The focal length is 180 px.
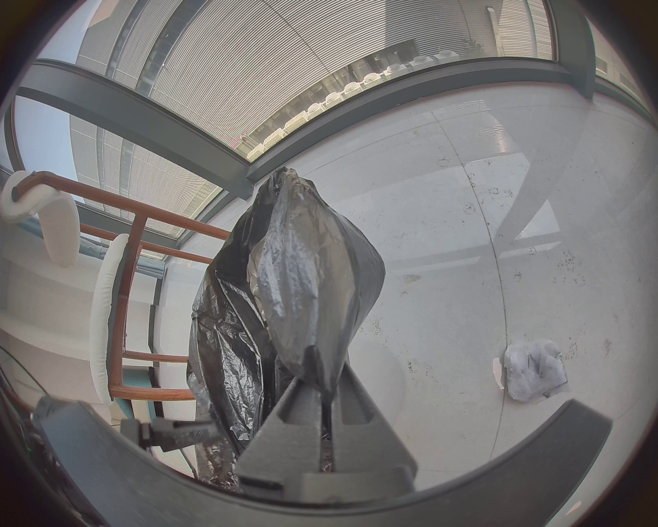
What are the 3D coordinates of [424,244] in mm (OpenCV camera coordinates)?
(192, -39, 325)

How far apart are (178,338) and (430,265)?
1.61 meters

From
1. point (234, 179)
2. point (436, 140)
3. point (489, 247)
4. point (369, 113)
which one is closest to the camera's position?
point (489, 247)

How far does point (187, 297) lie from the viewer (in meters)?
1.04

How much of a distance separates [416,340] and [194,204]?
1.45m

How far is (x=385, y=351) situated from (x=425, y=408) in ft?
0.44

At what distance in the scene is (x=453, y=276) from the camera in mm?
282

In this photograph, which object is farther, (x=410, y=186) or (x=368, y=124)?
(x=368, y=124)

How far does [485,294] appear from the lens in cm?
24.3

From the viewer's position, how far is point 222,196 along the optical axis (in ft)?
3.05

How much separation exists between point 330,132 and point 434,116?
1.185 ft

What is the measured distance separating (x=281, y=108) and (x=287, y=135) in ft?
0.40

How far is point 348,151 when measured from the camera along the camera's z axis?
20.06 inches

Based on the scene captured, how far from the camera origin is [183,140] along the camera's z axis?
44.6 cm

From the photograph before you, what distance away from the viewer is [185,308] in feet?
3.36

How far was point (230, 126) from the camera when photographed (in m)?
0.59

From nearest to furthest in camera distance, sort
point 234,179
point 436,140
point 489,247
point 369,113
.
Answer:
point 489,247 → point 436,140 → point 369,113 → point 234,179

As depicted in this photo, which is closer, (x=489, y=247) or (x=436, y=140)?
(x=489, y=247)

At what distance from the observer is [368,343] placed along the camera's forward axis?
0.34 m

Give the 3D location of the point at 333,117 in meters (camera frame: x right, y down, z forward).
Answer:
(0.018, -0.516, 0.519)

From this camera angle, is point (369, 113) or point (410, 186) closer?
point (410, 186)

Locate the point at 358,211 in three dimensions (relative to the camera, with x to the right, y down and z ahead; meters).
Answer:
(0.076, -0.132, 0.432)

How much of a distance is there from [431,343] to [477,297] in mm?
114
